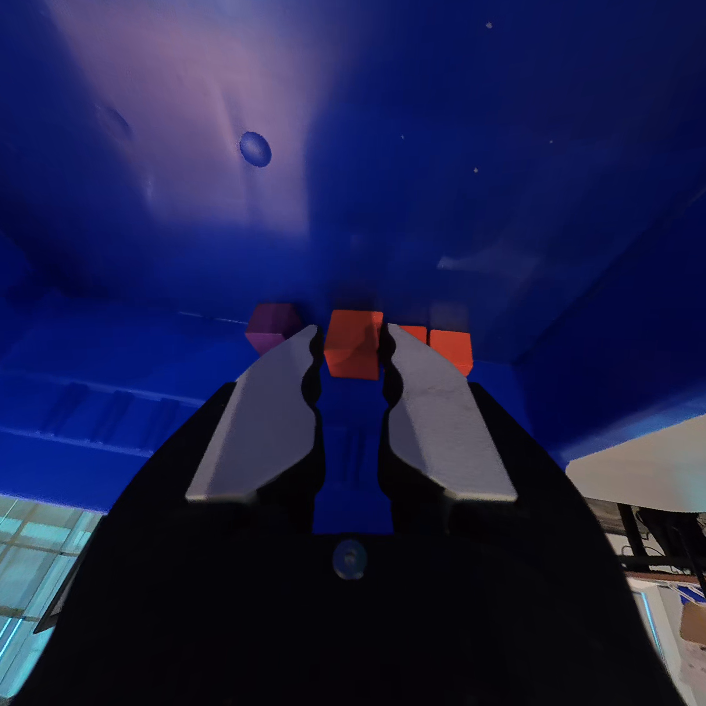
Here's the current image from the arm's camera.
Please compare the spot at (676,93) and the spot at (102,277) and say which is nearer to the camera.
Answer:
the spot at (676,93)
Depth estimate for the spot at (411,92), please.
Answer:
~7.6 cm
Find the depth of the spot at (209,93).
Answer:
~8.3 cm
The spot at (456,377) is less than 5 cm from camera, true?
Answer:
no
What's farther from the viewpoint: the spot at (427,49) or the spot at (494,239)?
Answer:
the spot at (494,239)
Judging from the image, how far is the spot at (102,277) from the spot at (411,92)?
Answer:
~16.8 cm
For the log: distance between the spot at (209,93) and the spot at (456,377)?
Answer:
~10.9 cm
